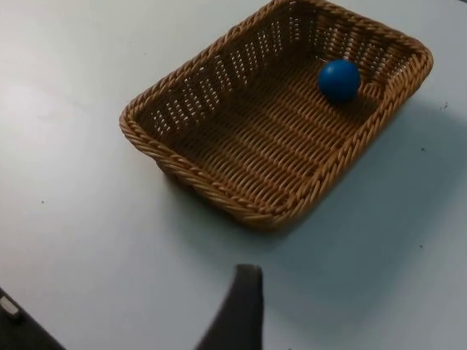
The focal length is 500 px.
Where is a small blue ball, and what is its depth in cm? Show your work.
Location: (339, 79)
Endpoints: (318, 81), (360, 81)
Size in pixels = 360 - 318 = 42 px
Actual size ~ 4.4 cm
Depth = focal length * actual size / size in pixels = 500 * 4.4 / 42 = 52.4 cm
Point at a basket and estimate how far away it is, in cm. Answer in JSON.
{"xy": [239, 125], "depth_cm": 54.2}
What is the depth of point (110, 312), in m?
0.405
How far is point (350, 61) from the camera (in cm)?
54.6
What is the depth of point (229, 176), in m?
0.495
